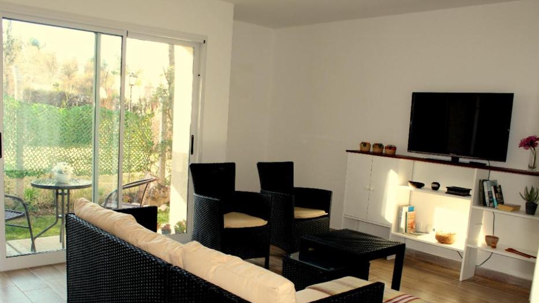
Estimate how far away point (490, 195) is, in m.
4.656
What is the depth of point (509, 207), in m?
4.547
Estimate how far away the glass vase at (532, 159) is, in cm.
453.9
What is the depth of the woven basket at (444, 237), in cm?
495.7
